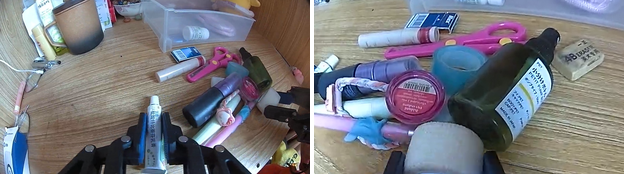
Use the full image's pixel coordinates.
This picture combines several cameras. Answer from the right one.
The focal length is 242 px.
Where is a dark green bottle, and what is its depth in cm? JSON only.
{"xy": [504, 96], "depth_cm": 11.1}
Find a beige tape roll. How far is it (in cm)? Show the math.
Position in the image: (444, 158)
Endpoints: (406, 154), (482, 163)
Span in pixels = sqrt((482 - 406)^2 + (163 - 154)^2) = 77 px
Real span: about 3.5 cm
Depth = focal length * real span / span in pixels = 242 * 3.5 / 77 = 11.0 cm
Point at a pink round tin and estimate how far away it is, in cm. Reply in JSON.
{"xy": [416, 96], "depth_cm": 14.1}
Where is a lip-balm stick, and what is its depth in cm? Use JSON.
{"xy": [399, 36], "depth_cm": 21.5}
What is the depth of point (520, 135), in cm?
13.9
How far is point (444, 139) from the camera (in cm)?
10.5
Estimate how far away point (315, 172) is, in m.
0.154
